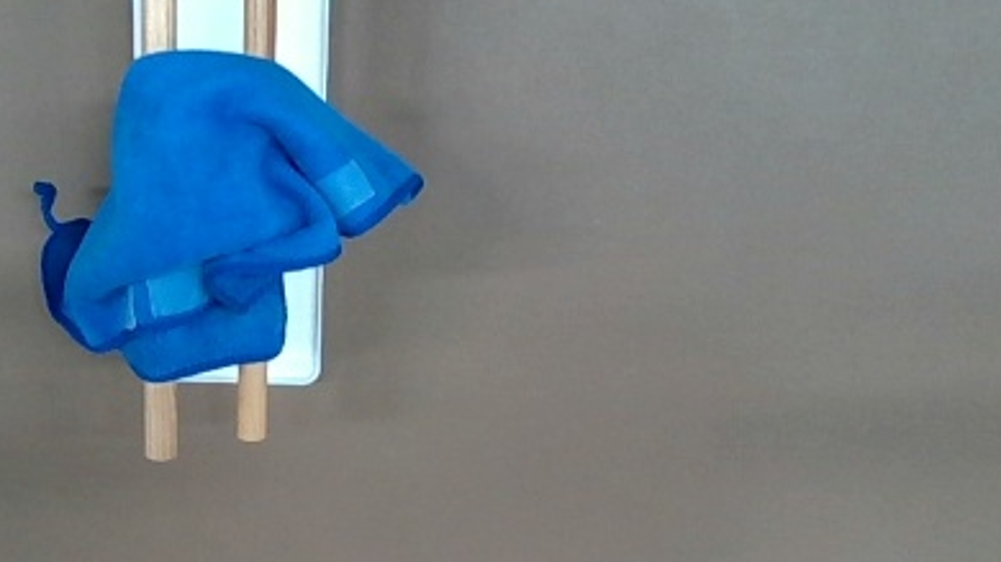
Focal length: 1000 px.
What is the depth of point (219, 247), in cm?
42.0
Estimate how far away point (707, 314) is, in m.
0.600
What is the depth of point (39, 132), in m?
0.560
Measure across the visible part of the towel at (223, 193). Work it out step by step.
Actual span ~ 16.2 cm
Endpoints: (99, 350), (308, 87)
Apparent span = sqrt((308 - 99)**2 + (350 - 87)**2) = 336 px
